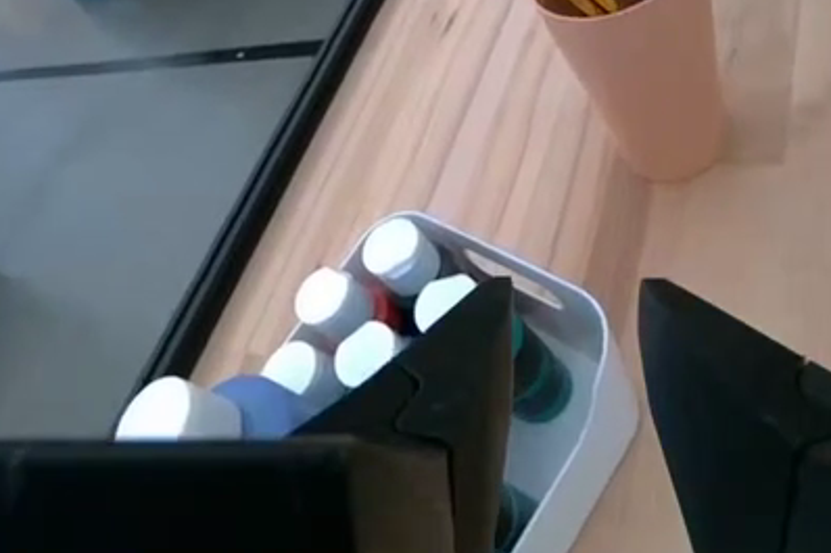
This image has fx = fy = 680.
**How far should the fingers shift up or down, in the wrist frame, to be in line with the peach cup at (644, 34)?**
Moving 2.3 centimetres up aligns it.

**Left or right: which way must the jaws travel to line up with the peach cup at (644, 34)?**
Right, as far as I can tell.

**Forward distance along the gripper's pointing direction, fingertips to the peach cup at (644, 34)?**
Something like 19.1 centimetres.

